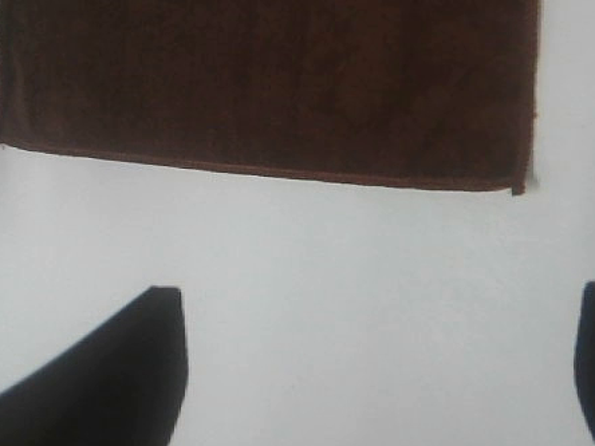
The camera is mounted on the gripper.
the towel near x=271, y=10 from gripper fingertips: 23.9 cm
